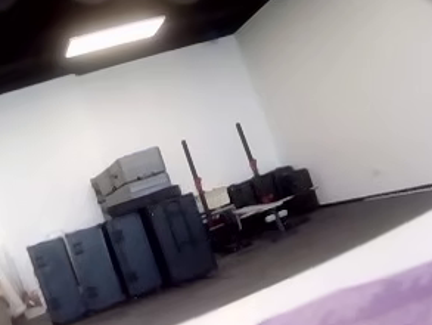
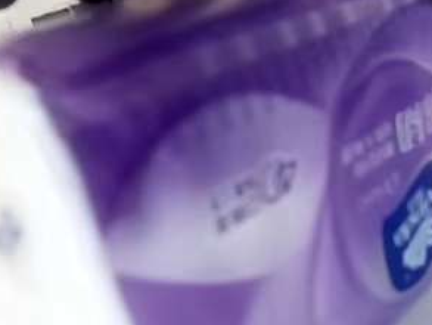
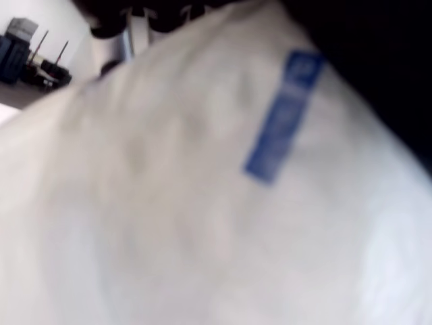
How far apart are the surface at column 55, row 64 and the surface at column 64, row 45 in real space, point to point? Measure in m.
around 0.50 m

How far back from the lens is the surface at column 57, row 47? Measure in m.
around 5.29 m

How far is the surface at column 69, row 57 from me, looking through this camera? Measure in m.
around 5.62 m

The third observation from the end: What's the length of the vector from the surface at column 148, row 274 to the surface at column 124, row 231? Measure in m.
around 0.43 m

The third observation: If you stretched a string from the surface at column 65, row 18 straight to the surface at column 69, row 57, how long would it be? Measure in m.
around 1.02 m

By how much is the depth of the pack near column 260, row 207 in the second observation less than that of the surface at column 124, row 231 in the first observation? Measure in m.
5.18 m

